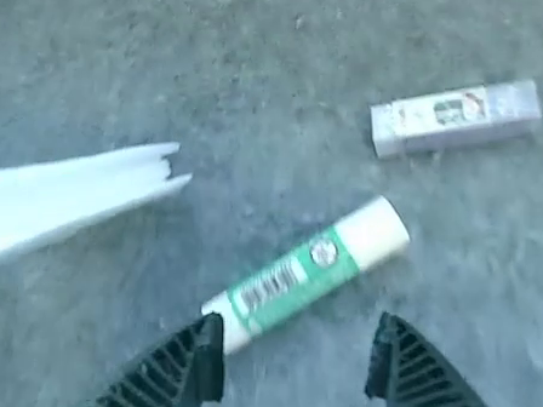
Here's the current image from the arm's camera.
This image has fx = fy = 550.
Prompt: Tell me the distance from the viewpoint to the surface at 338,38.
[A] 117 millimetres
[B] 56 millimetres
[C] 514 millimetres
[D] 246 millimetres
Response: [D] 246 millimetres

Prompt: For this image, determine the depth of the surface at 68,285.
[A] 171 millimetres
[B] 244 millimetres
Response: [B] 244 millimetres

Prompt: Out of the glue stick at 306,269 and the surface at 423,63, which is closer in?
[A] the glue stick at 306,269
[B] the surface at 423,63
Response: [A] the glue stick at 306,269

Prompt: If I'm looking through this camera, how far away is the eraser at 453,116?
[A] 399 millimetres
[B] 52 millimetres
[C] 103 millimetres
[D] 202 millimetres
Response: [D] 202 millimetres

Prompt: Tell me the distance from the camera to the surface at 107,389.
[A] 150 millimetres
[B] 99 millimetres
Response: [B] 99 millimetres

